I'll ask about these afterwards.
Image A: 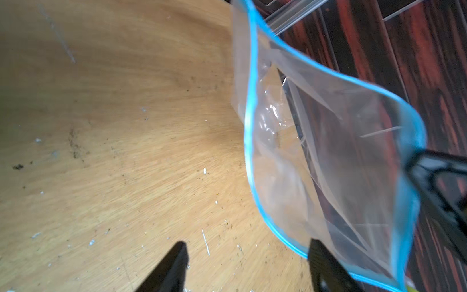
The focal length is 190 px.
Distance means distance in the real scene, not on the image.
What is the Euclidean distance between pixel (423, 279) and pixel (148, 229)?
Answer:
around 62.6 cm
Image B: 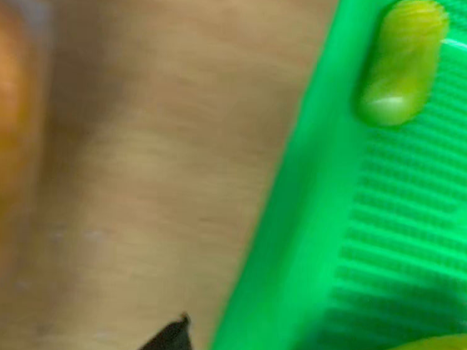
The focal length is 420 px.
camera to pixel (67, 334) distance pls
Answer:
around 26.5 cm
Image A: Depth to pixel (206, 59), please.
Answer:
around 33.0 cm
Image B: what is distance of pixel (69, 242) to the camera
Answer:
around 28.0 cm
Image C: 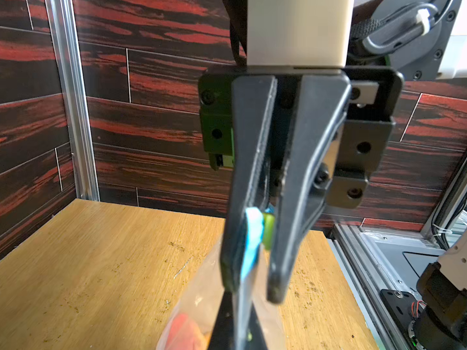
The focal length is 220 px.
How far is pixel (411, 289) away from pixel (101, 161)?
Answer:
around 79.4 cm
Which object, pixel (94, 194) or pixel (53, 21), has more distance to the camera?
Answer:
pixel (94, 194)
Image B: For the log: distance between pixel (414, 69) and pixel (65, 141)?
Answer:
around 21.7 cm
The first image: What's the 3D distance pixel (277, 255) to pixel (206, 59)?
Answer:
around 35.4 cm
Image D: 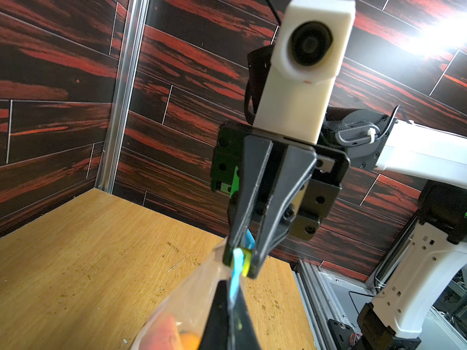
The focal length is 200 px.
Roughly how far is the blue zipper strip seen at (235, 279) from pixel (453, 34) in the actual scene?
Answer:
around 78.8 cm
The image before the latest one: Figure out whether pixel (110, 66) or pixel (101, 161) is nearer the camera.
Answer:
pixel (110, 66)
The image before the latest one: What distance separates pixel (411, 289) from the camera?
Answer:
around 48.0 cm
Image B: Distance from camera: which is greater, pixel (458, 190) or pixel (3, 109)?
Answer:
pixel (458, 190)
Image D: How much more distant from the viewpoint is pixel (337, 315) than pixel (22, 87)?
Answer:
around 24.2 cm
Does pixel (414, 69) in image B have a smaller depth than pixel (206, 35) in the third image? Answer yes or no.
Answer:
yes
